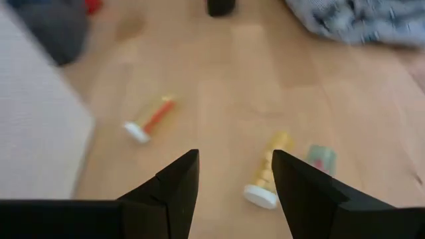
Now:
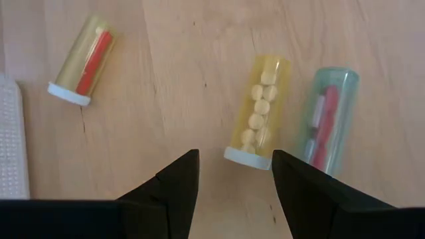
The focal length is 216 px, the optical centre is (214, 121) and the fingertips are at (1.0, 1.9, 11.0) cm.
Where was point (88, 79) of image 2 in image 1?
[152, 126]
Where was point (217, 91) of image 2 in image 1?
[241, 152]
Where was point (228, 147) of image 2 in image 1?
[247, 184]
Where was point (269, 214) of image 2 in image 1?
out of view
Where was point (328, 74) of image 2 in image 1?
[316, 149]
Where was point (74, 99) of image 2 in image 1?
[139, 136]
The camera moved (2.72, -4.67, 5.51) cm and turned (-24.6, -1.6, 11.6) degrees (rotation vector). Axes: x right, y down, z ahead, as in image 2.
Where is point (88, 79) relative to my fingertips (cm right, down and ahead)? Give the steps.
In image 1: (152, 126)
Lens distortion: small
Without the rotation = (152, 126) rotated by (24.6, 1.6, -11.6) degrees = (147, 42)
Disparity in x = 147 - 88 = 59 px
Pixels from centre = 147 - 214 = -67 px
Depth = (focal length * move right - pixels from centre * move ahead) / disparity = (216 * 2.72 - (-67) * 5.51) / 59 = (587.52 - (-369.17)) / 59 = 956.69 / 59 = 16.2 cm
Right of the camera: about -9.6 cm
Down from the camera: about -3.2 cm
Offset = (right, down, depth) - fingertips = (-9.6, -3.2, 16.2) - (1.0, 1.9, 11.0) = (-10.6, -5.1, 5.2) cm
Is that point where the fingertips would close? no
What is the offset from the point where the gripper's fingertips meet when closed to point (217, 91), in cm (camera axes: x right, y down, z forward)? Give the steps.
In image 1: (241, 152)
Lens distortion: small
Without the rotation = (241, 152) rotated by (24.6, 1.6, -11.6) degrees = (245, 51)
Disparity in y = 51 - 91 = -40 px
Pixels from centre = 51 - 121 = -70 px
Depth = (focal length * move down - pixels from centre * move ahead) / disparity = (216 * (-4.67) - (-70) * 5.51) / (-40) = (-1008.72 - (-385.7)) / (-40) = -623.02 / (-40) = 15.6 cm
Right of the camera = (x - centre x) * depth / focal length = (217 - 214) * 15.6 / 216 = 0.2 cm
Down from the camera = (y - centre y) * depth / focal length = (91 - 121) * 15.6 / 216 = -2.2 cm
Offset = (right, down, depth) - fingertips = (0.2, -2.2, 15.6) - (1.0, 1.9, 11.0) = (-0.8, -4.1, 4.6) cm
Is that point where the fingertips would close? no
